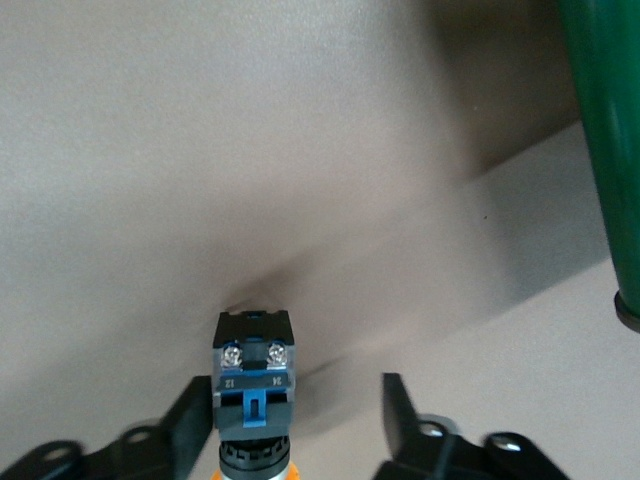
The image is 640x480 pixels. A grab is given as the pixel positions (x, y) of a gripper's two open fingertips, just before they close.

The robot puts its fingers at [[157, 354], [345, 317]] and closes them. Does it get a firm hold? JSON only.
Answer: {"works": true}

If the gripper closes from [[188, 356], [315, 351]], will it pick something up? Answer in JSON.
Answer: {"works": true}

